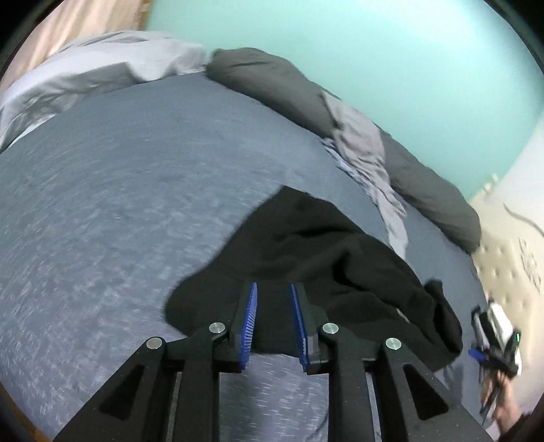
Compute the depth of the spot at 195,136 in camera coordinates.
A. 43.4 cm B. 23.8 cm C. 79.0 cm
A
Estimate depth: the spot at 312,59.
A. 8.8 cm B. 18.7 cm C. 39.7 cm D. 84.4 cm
D
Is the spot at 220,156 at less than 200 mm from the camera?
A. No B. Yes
A
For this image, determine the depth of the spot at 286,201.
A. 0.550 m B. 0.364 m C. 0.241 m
B
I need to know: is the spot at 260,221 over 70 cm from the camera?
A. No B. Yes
A
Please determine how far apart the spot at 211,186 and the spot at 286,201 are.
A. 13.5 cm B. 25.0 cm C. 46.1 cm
A
